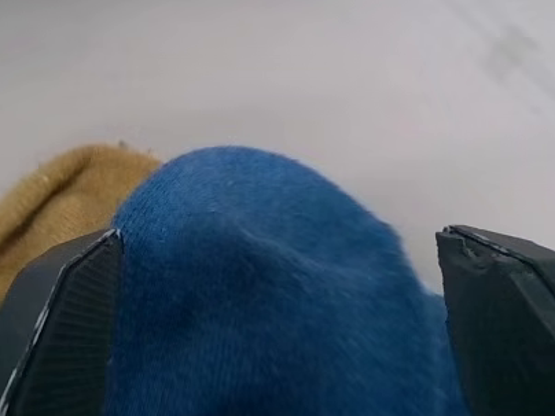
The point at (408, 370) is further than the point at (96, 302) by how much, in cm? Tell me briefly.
The front-to-back separation from the point at (96, 302) back to the point at (408, 370) is 2.7 cm.
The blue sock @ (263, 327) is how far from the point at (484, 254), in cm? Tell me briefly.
The 3D distance between the point at (484, 254) and the blue sock @ (263, 327) comes to 4.1 cm.
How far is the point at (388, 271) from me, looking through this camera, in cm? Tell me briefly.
The point at (388, 271) is at a depth of 12.4 cm.
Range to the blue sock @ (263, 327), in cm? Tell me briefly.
The estimated depth of the blue sock @ (263, 327) from the camera is 10.3 cm.
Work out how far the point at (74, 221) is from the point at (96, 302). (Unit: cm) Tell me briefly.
Going straight from the point at (74, 221) to the point at (96, 302) covers 3.6 cm.
